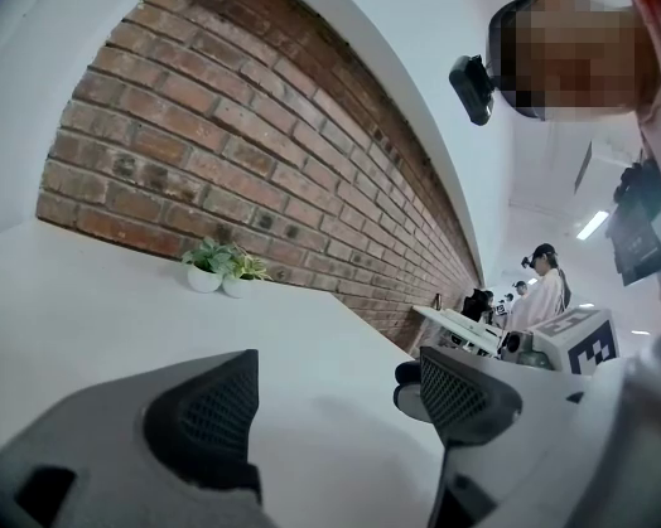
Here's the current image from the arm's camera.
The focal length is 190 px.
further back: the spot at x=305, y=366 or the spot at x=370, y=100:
the spot at x=370, y=100
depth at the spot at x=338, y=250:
63 cm
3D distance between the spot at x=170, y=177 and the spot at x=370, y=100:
59 cm
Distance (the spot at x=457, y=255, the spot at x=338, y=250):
150 cm
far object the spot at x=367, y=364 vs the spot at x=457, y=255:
the spot at x=457, y=255
